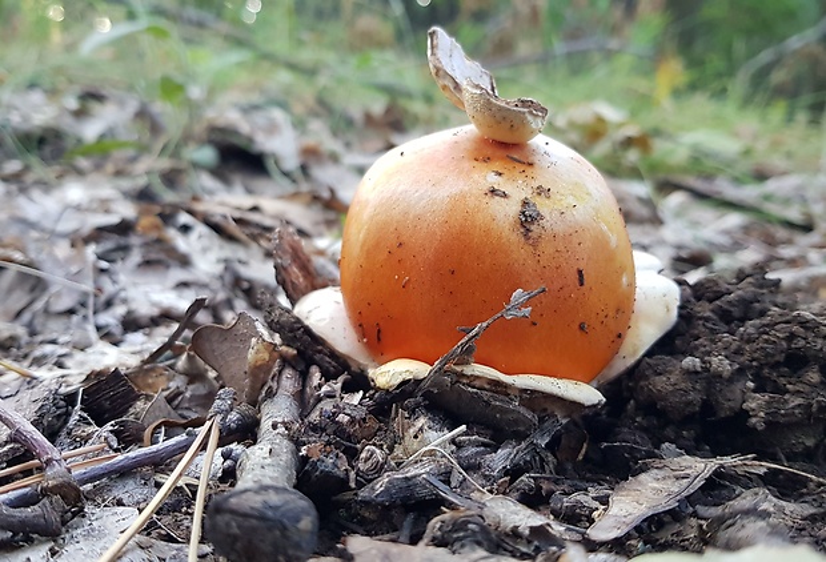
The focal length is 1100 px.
How far should the jaws open to grab the amanita caesarea mushroom @ [492, 251] (cm)?
Answer: 6.8
Need depth of the dry stick @ [477, 333] from the camera. Report lengths in cm.
Answer: 21.5
Distance between the amanita caesarea mushroom @ [492, 251] and the dry stick @ [477, 333] please
Report lengths in cm.
Answer: 2.0
Estimate the distance from the camera to the amanita caesarea mushroom @ [492, 251]. Report lengths in cm.
Answer: 22.6
